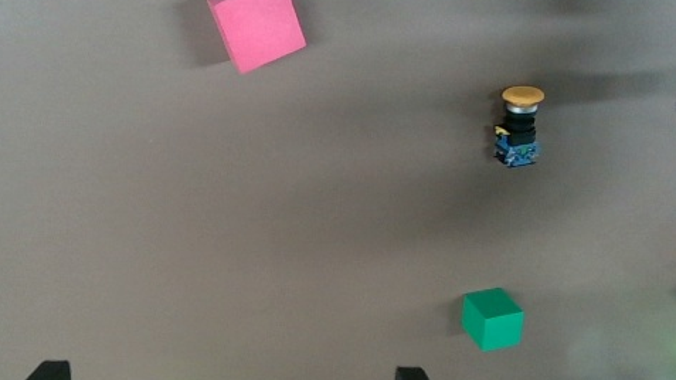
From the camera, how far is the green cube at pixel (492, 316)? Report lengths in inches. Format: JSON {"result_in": 25.0}
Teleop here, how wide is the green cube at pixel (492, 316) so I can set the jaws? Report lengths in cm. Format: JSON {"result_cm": 7.3}
